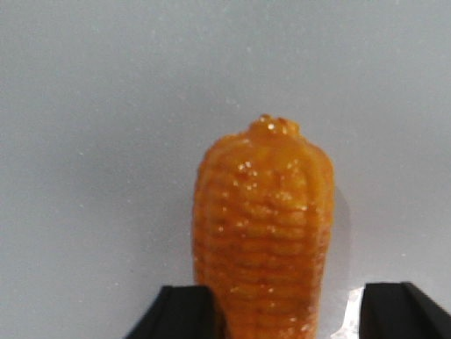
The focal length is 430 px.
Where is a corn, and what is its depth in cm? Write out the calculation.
Position in the image: (264, 204)
Edge pixels: (194, 268), (322, 268)
Size in the image = 322 - 194 = 128 px
Real size ≈ 3.6 cm
Distance = focal length × real size / size in the image = 430 × 3.6 / 128 = 12.1 cm
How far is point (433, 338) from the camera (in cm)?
8.9
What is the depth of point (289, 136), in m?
0.115
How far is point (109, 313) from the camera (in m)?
0.167
